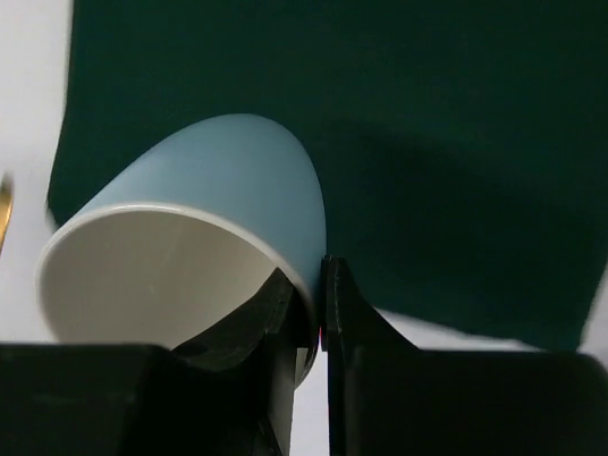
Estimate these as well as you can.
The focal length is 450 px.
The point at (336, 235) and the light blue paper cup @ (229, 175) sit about 23.6 centimeters from each other.
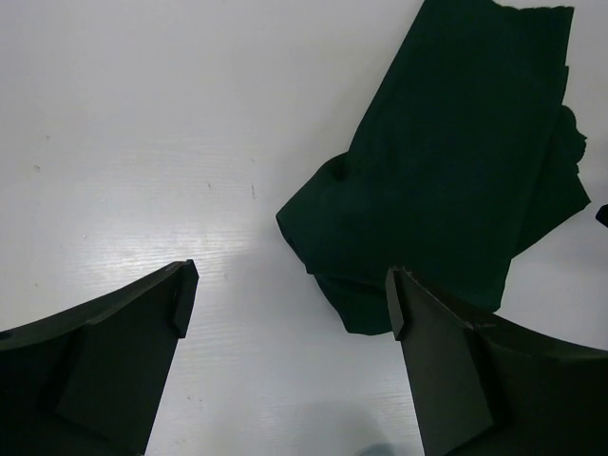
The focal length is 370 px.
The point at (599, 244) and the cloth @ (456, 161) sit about 20.3 centimeters from each other.
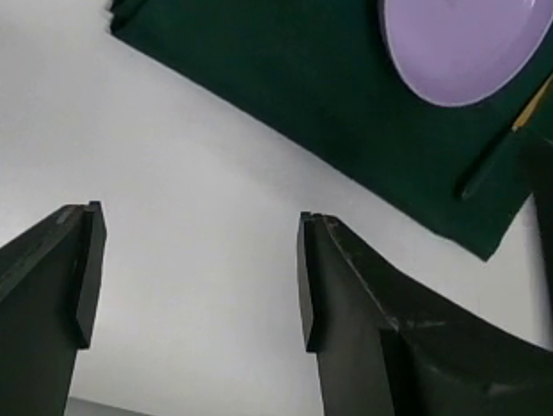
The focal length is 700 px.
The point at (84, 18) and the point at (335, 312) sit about 31.9 centimeters from each other.
